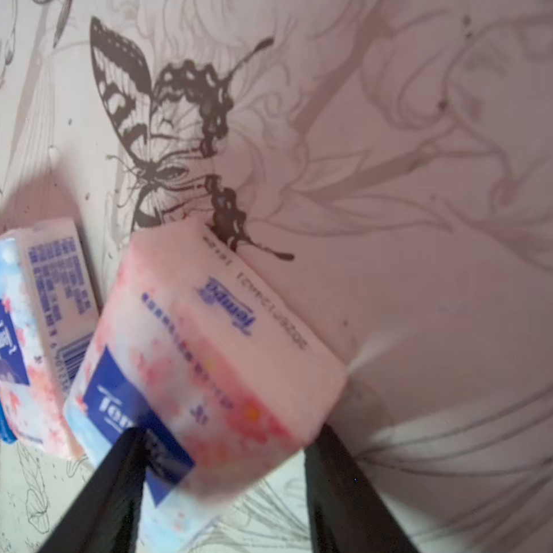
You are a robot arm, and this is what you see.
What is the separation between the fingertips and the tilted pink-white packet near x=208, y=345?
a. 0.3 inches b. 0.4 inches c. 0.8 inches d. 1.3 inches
d
